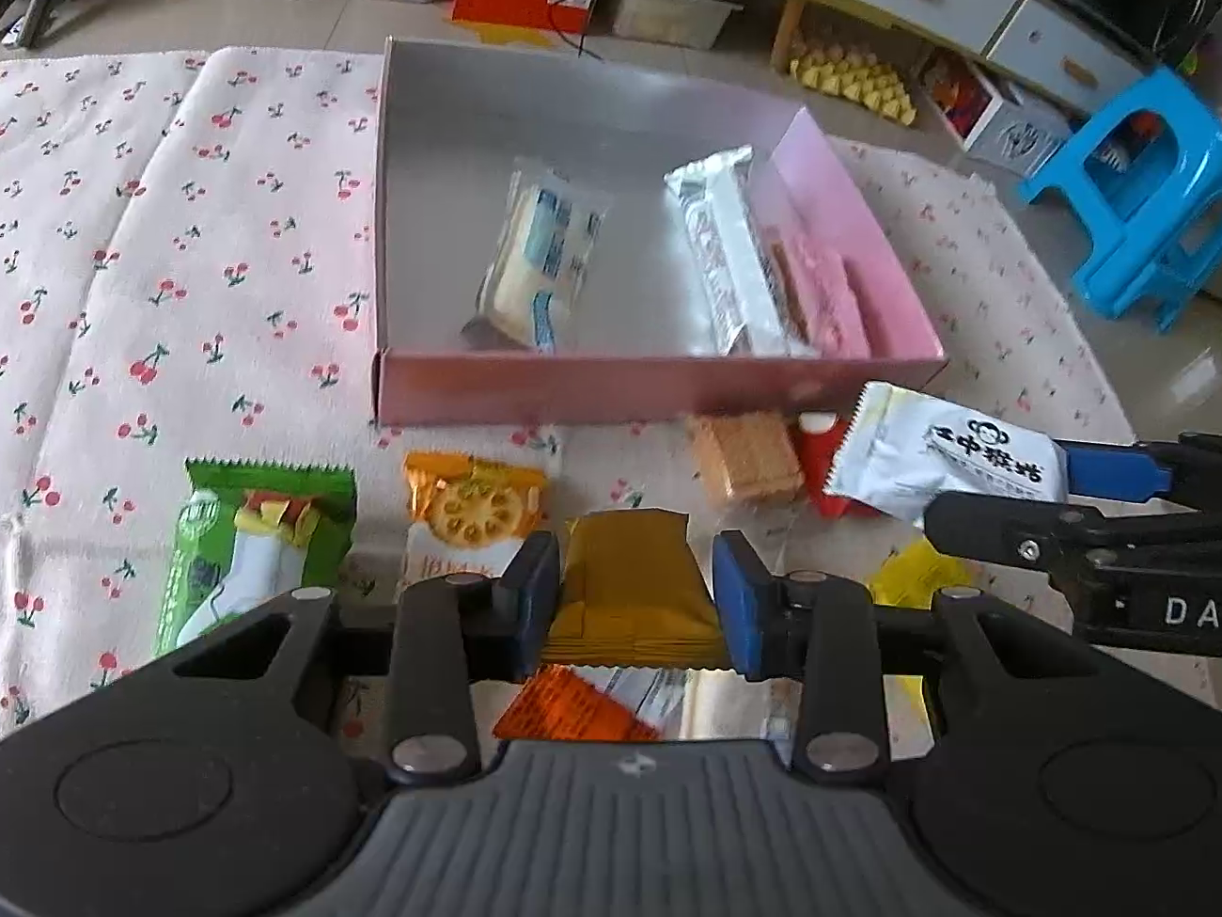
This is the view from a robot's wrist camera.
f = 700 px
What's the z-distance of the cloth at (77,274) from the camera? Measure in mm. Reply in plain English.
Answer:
Measured from the camera, the cloth at (77,274) is 229 mm away.
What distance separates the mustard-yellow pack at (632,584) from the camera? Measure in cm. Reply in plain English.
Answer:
The mustard-yellow pack at (632,584) has a depth from the camera of 14 cm.
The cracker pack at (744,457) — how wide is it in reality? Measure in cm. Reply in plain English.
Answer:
The cracker pack at (744,457) has a width of 4 cm.
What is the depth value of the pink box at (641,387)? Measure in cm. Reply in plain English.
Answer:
The distance between the lens and the pink box at (641,387) is 26 cm.
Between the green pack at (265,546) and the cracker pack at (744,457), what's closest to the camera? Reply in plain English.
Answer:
Of the green pack at (265,546) and the cracker pack at (744,457), the lower depth value goes to the green pack.
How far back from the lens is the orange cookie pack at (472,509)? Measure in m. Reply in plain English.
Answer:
From the lens, the orange cookie pack at (472,509) is about 0.22 m away.
